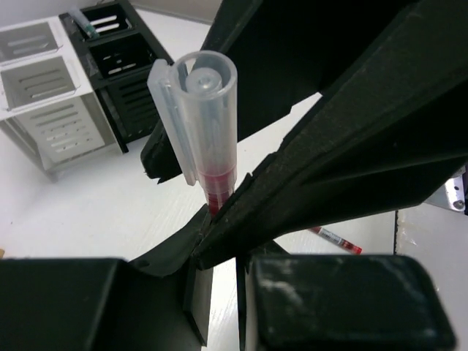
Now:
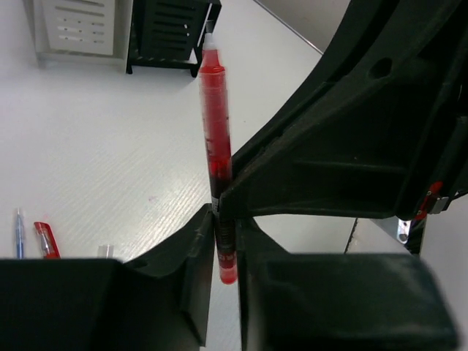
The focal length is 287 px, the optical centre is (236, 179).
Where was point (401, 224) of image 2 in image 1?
[451, 191]
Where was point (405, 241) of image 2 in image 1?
[463, 208]
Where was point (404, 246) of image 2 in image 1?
[463, 214]
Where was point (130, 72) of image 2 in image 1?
[126, 150]
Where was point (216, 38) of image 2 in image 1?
[193, 81]
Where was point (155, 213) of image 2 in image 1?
hidden
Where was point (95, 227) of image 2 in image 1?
hidden
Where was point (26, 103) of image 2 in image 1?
[51, 217]
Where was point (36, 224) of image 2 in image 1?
hidden
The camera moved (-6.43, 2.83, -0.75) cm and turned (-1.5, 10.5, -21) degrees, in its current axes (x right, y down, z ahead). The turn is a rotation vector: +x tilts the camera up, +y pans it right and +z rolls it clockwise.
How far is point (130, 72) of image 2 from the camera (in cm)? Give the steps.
In image 1: (126, 150)
Lens distortion: small
Without the rotation = (126, 150) rotated by (1.5, -10.5, 21) degrees = (83, 88)
Shift in x = 83 - 130 = -47 px
Pixels from centre = 83 - 236 = -153 px
Depth = (focal length * move right - pixels from centre * move ahead) / shift = (287 * (-6.43) - (-153) * (-0.75)) / (-47) = (-1845.41 - 114.75) / (-47) = -1960.16 / (-47) = 41.7 cm
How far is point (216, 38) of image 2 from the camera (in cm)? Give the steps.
In image 1: (193, 81)
Lens distortion: small
Without the rotation = (193, 81) rotated by (1.5, -10.5, 21) degrees = (180, 50)
Shift in x = 180 - 216 = -36 px
Pixels from centre = 180 - 236 = -56 px
Depth = (focal length * move right - pixels from centre * move ahead) / shift = (287 * (-6.43) - (-56) * (-0.75)) / (-36) = (-1845.41 - 42) / (-36) = -1887.41 / (-36) = 52.4 cm
